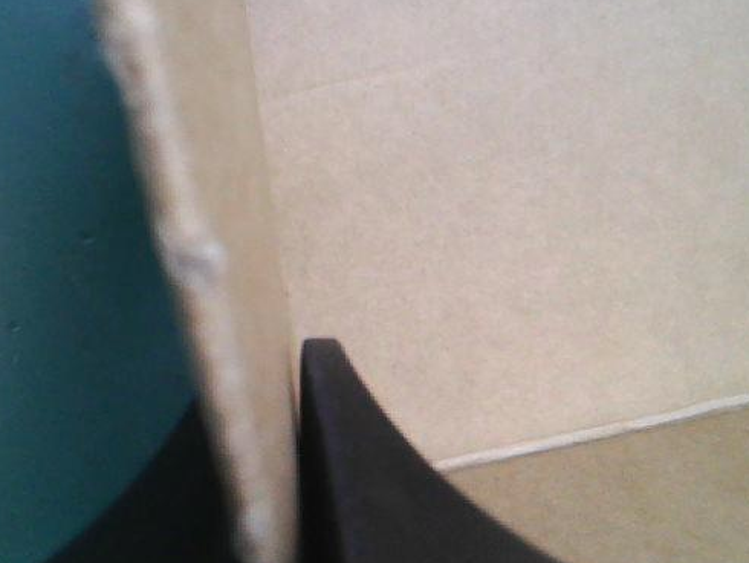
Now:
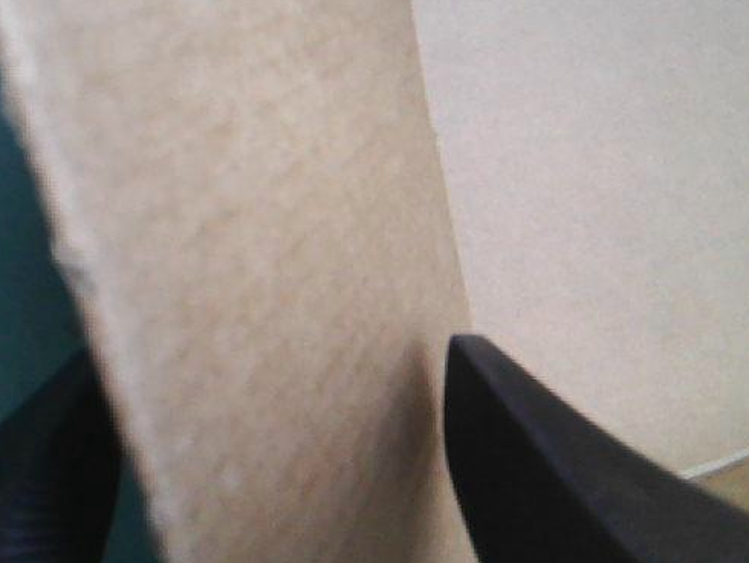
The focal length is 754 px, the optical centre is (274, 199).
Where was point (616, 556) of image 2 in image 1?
on the gripper
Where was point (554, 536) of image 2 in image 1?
on the gripper
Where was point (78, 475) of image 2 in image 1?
on the gripper
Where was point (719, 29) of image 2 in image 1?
out of view
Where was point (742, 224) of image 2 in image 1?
out of view
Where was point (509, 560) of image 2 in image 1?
on the gripper
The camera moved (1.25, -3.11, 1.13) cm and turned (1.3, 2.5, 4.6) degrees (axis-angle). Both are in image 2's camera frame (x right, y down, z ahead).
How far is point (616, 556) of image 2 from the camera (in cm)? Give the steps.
Same point in image 1: it moves with the camera, so can't triangulate
Estimated depth ≈ 6.5 cm
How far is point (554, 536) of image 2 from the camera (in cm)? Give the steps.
Same point in image 1: it moves with the camera, so can't triangulate
Estimated depth ≈ 7.9 cm
